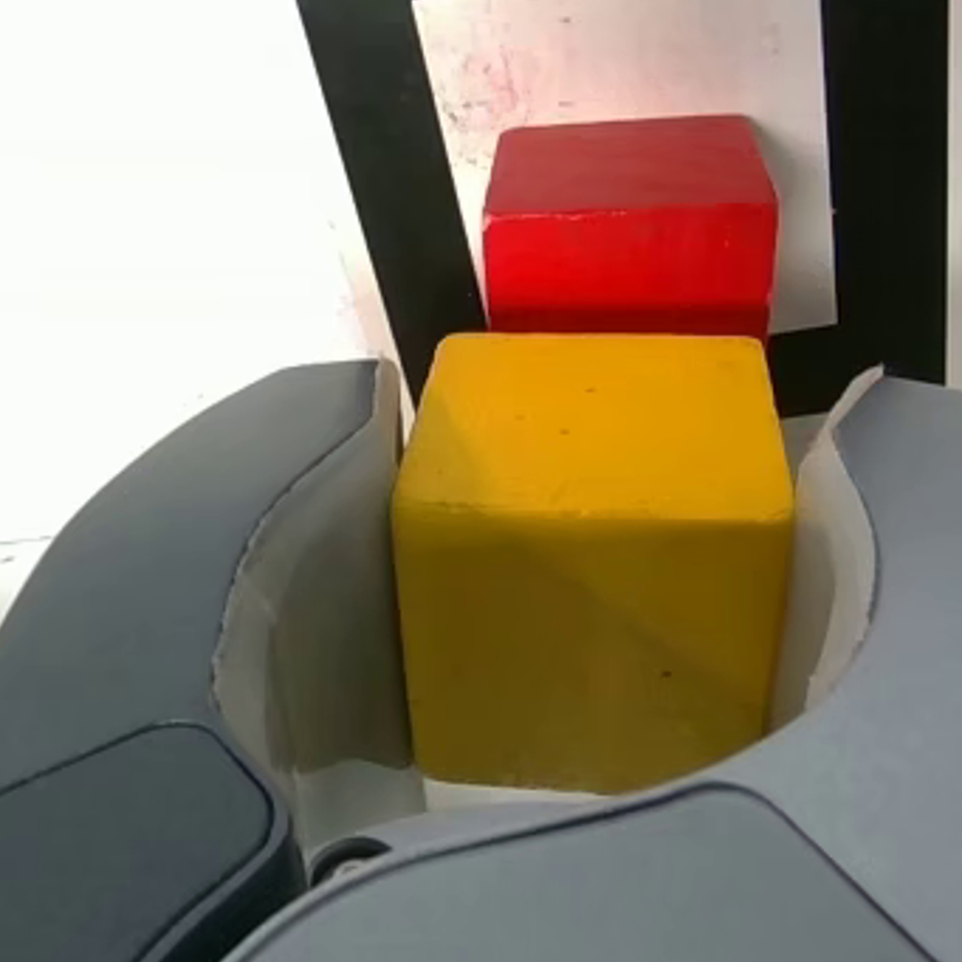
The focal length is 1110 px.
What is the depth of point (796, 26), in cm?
17.0
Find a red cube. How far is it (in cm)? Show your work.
Position in the image: (627, 221)
Edges: (484, 221), (780, 227)
Size in pixels = sqrt((780 - 484)**2 + (227 - 221)**2) = 296 px
Real size ~ 4.0 cm
Distance = focal length * real size / size in pixels = 1110 * 4.0 / 296 = 15.0 cm
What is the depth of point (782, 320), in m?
0.198
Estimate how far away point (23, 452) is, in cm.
23.8
